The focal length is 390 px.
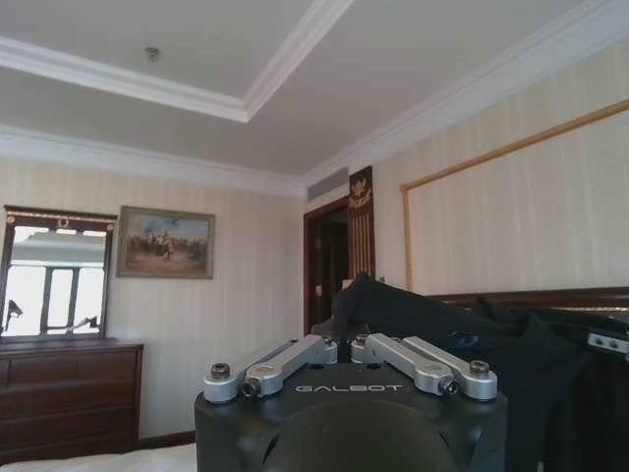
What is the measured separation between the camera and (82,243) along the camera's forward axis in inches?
118.84

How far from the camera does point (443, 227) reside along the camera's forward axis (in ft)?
8.037

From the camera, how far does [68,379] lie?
98.04 inches

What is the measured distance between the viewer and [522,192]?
78.94 inches

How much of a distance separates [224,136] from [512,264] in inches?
90.00

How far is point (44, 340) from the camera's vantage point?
109.14 inches

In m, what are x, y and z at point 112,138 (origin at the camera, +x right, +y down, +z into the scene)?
(-1.629, -0.830, 3.089)

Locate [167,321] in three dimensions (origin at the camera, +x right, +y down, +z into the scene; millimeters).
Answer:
(-1263, 680, 3297)

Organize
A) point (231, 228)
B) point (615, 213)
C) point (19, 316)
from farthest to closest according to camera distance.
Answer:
point (231, 228)
point (19, 316)
point (615, 213)

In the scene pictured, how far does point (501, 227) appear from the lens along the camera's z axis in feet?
6.876

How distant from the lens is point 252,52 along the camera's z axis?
2263 millimetres

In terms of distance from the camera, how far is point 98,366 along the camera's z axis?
2.589 metres

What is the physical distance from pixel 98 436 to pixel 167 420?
2.347 feet

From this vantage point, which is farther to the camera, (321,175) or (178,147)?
(321,175)

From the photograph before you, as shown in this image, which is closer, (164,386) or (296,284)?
(164,386)

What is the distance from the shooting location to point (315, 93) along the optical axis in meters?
2.496

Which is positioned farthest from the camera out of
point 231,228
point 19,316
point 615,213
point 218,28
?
point 231,228

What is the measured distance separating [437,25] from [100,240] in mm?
2822

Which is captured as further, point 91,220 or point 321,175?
point 321,175

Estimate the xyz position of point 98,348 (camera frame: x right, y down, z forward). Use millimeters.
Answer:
(-1460, 722, 2592)

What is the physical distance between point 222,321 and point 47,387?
4.606 ft

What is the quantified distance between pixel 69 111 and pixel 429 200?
8.329 feet

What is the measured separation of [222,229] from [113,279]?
102.0 centimetres
